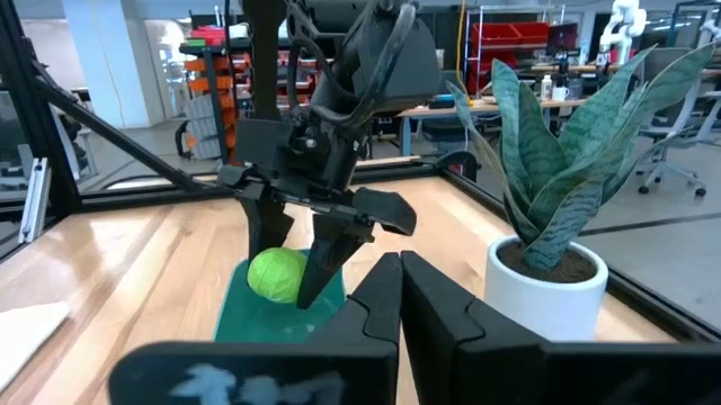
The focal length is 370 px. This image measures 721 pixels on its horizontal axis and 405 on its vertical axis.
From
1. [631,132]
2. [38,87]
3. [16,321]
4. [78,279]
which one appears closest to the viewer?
[631,132]

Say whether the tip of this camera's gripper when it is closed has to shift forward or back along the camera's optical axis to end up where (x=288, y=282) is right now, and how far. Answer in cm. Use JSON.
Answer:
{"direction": "forward", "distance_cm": 16.9}

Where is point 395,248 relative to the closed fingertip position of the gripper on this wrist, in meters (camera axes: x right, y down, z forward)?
(0.034, 0.040, 0.387)

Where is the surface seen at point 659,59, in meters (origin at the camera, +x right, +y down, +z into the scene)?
(2.202, -1.086, 2.681)

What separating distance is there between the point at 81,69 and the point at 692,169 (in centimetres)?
687.3

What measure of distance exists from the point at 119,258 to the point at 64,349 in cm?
18.2

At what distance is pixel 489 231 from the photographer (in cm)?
53.0

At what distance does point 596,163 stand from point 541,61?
3.858 m

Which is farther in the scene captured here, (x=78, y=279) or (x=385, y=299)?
(x=78, y=279)

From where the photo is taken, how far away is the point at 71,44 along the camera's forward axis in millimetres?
4545

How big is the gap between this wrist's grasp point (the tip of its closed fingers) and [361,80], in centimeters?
17.8

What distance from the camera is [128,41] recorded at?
14.810 feet

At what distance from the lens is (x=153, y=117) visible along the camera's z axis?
4921 millimetres

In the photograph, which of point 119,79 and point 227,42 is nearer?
point 227,42

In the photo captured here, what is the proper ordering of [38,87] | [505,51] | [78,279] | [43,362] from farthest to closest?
1. [505,51]
2. [38,87]
3. [78,279]
4. [43,362]

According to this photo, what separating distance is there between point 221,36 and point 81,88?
3606mm

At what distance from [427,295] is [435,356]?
0.012 m

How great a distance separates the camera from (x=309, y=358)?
0.114 feet

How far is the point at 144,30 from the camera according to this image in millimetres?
4710

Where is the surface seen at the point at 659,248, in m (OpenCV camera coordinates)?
(1.734, 0.252, 2.110)

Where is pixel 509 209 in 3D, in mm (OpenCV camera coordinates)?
(126, 4, 312)

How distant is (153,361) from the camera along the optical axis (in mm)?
35

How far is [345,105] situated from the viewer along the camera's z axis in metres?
0.284

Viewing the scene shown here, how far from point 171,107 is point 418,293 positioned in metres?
5.856

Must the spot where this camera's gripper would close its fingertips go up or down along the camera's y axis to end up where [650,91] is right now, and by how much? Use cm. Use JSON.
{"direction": "up", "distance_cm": 8.4}

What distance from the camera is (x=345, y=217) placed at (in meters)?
0.268

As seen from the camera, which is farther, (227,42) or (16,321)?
(227,42)
